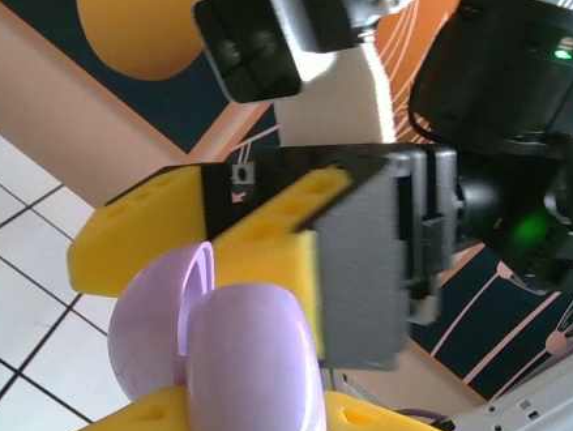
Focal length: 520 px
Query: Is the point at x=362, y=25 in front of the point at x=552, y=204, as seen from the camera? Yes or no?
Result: yes
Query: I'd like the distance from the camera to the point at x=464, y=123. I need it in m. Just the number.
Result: 0.224
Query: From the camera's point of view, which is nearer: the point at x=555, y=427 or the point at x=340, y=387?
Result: point at x=555, y=427
